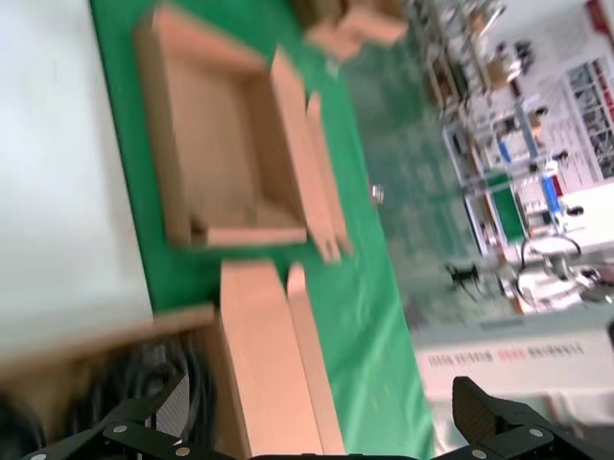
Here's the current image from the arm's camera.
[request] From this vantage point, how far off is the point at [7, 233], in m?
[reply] Roughly 0.267 meters from the viewpoint.
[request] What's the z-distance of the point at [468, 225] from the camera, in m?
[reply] The point at [468, 225] sits about 4.983 meters away.
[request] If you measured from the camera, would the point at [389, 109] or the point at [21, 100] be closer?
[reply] The point at [21, 100], I think.
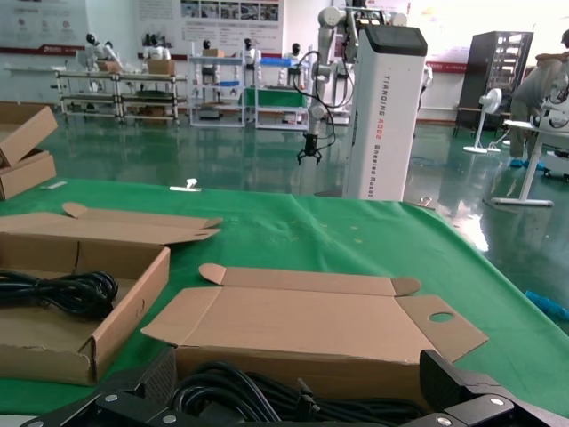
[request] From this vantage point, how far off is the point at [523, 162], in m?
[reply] Roughly 3.839 meters from the viewpoint.
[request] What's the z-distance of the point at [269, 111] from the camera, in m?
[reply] The point at [269, 111] sits about 5.359 meters away.
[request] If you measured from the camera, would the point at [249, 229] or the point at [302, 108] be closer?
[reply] The point at [249, 229], I think.
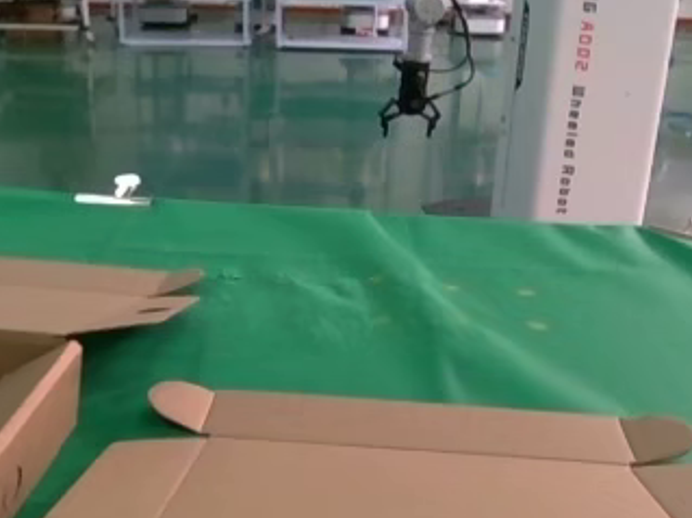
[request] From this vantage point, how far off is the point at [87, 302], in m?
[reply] Roughly 0.580 meters from the viewpoint.
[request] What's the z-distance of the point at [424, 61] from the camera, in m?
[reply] The point at [424, 61] sits about 2.082 meters away.
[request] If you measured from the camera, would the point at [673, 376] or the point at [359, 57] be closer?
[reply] The point at [673, 376], I think.
